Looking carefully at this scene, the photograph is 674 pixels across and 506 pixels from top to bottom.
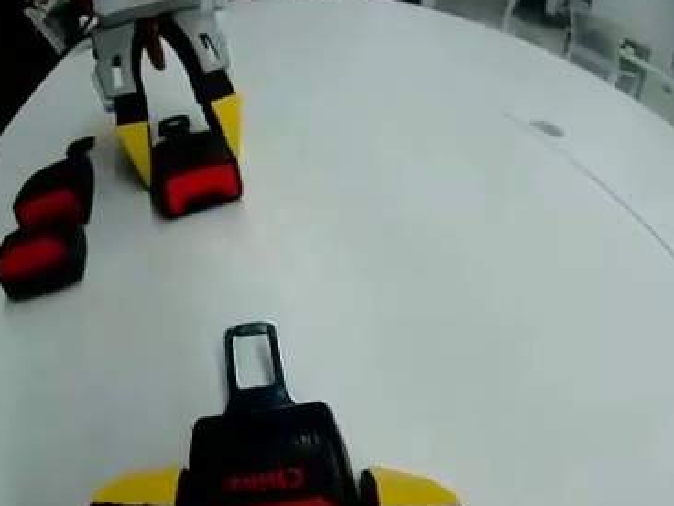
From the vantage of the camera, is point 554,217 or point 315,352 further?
point 554,217

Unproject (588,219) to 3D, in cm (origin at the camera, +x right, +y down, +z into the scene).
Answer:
(21.4, -3.6, 27.6)

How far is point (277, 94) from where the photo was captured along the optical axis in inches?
15.03

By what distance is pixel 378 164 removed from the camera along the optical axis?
288 mm

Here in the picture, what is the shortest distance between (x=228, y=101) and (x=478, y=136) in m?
0.234

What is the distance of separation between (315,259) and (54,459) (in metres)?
0.158

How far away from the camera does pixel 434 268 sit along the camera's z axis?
0.679 feet

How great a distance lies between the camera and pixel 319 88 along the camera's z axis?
39.9 cm

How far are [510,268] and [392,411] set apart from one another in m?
0.121

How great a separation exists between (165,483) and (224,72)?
25.5cm

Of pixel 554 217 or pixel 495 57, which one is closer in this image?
pixel 554 217

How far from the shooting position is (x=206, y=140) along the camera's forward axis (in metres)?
0.237

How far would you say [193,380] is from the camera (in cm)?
14.3

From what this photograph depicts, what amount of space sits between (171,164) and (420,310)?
162 millimetres

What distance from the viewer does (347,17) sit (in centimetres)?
76.9

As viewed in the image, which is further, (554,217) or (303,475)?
(554,217)

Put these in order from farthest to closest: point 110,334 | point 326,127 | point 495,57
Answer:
point 495,57, point 326,127, point 110,334

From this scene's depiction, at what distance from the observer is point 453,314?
7.24 inches

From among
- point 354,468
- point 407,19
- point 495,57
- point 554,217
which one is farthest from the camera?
point 407,19

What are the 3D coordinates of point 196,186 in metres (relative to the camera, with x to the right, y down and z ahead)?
(-0.081, -0.041, 0.216)

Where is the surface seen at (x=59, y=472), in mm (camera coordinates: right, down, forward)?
(-104, 83, 102)

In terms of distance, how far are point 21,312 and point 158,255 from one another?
0.285ft

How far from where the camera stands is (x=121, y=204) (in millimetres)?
232
